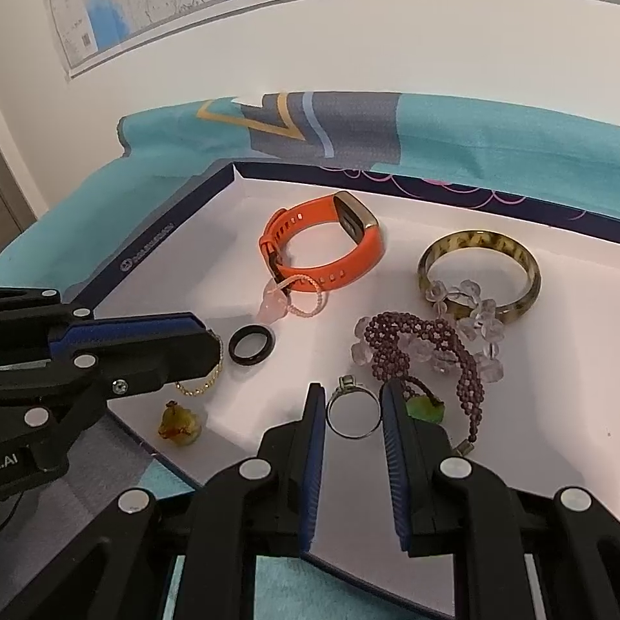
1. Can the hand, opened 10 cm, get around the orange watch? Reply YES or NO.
YES
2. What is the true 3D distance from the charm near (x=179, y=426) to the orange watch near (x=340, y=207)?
Around 14.5 cm.
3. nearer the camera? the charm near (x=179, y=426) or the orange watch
Going with the charm.
